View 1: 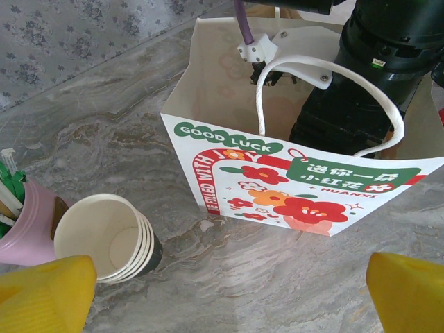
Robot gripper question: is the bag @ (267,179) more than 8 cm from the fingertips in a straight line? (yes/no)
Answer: Yes
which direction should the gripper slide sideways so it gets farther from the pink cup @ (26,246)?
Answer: right
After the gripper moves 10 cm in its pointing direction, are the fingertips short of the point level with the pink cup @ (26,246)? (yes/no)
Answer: Yes
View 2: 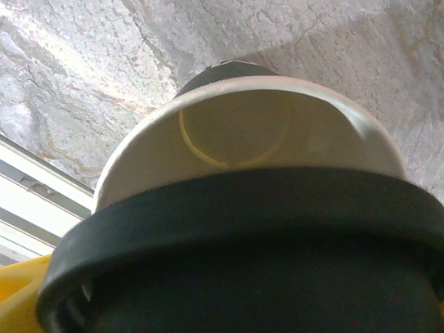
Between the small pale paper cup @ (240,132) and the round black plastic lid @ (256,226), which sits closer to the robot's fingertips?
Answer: round black plastic lid
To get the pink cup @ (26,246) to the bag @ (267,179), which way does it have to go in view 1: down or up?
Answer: up
